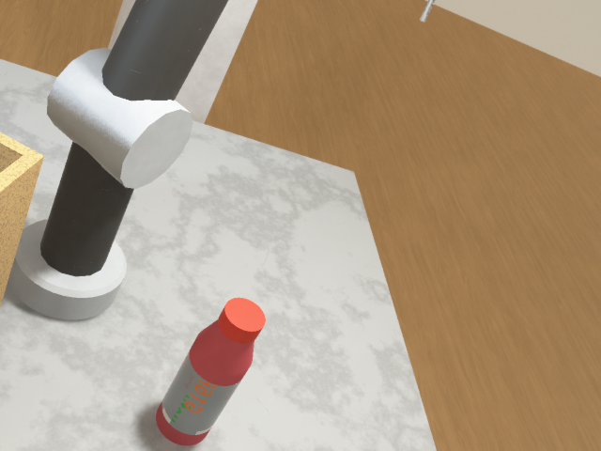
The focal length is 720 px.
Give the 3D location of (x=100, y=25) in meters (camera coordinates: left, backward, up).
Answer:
(0.740, -2.639, 0.736)

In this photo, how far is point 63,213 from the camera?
54.0cm

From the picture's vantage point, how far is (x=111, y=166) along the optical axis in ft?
1.605

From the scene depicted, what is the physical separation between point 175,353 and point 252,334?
149 millimetres

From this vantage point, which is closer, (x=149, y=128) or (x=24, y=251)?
(x=149, y=128)

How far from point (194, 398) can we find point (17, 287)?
178mm

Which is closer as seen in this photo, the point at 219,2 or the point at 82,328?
the point at 219,2

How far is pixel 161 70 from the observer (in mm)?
475

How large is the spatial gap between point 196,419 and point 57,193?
201mm

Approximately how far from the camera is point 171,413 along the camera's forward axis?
529mm

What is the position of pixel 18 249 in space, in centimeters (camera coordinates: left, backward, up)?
(22.5, -57.0, -1.9)

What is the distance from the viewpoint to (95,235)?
0.550 metres

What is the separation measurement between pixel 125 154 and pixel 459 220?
238.1 cm

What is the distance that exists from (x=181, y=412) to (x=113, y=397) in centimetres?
6.2

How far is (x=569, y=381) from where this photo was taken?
2261 millimetres

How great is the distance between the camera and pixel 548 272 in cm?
274.9

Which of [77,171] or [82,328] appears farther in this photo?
[82,328]

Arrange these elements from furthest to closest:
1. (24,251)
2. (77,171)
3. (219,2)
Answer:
(24,251), (77,171), (219,2)

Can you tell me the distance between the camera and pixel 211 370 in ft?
1.615

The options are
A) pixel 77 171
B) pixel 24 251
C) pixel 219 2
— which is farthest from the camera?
pixel 24 251

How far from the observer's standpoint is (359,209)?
2.983 ft

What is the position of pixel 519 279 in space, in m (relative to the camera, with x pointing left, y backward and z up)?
(-0.799, -2.607, -0.197)

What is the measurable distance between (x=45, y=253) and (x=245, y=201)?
0.287 metres
